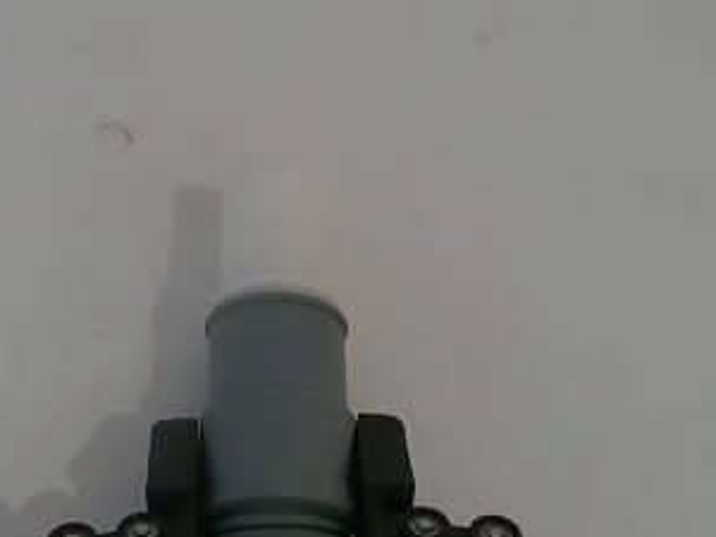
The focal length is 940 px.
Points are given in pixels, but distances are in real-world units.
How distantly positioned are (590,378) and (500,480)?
31 millimetres

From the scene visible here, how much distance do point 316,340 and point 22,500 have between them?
0.059m

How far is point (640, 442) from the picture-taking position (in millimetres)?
193

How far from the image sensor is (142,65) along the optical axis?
0.655ft

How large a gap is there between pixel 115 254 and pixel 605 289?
103 millimetres

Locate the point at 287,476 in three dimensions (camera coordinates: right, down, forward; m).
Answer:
(-0.011, 0.034, 0.150)

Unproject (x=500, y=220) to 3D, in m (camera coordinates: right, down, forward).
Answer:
(0.029, -0.010, 0.206)

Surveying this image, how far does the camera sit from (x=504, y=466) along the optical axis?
0.180 m

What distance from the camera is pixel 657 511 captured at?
0.614ft

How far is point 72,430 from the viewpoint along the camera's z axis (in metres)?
0.165

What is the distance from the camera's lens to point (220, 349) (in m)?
0.165

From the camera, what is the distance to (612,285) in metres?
0.208

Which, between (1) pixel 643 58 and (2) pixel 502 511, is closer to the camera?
(2) pixel 502 511

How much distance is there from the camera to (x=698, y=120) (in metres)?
0.239

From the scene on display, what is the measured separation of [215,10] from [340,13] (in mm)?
29

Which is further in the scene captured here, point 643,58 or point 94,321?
point 643,58

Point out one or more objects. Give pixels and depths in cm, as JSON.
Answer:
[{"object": "grey cuff", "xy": [273, 399], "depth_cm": 15.7}]

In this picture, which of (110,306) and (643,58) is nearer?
(110,306)
